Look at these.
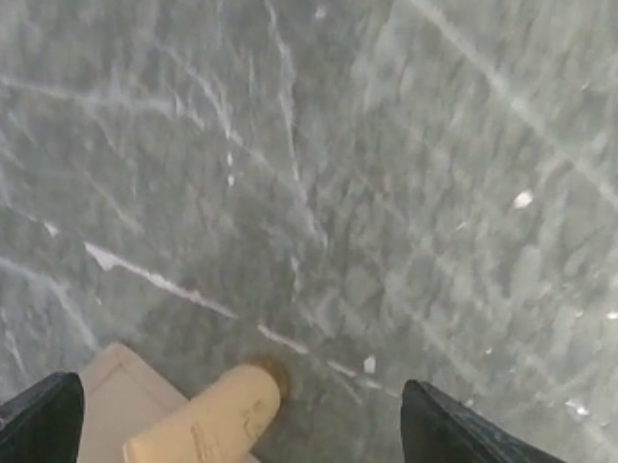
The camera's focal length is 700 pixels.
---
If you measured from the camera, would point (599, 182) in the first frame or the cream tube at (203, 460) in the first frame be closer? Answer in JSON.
{"estimate": "cream tube at (203, 460) in the first frame"}
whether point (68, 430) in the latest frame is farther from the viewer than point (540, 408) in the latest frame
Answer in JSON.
{"estimate": false}
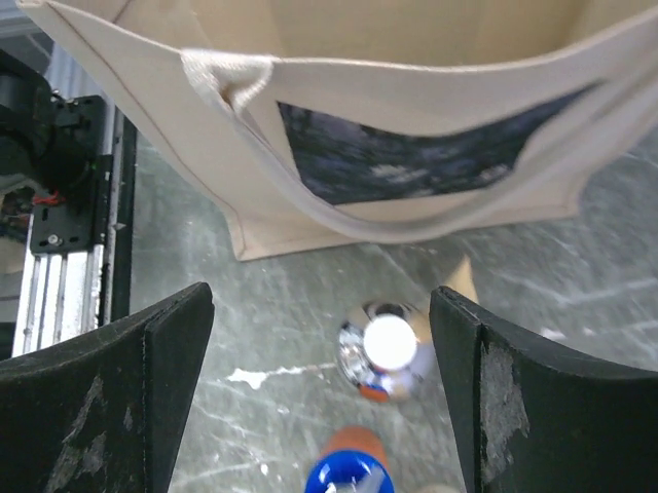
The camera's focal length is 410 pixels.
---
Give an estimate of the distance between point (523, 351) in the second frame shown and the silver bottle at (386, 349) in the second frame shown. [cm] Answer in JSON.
{"estimate_cm": 15.5}
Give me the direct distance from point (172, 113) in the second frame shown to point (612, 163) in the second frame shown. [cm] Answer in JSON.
{"estimate_cm": 44.4}
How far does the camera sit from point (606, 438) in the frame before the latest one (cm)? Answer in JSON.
{"estimate_cm": 34.5}
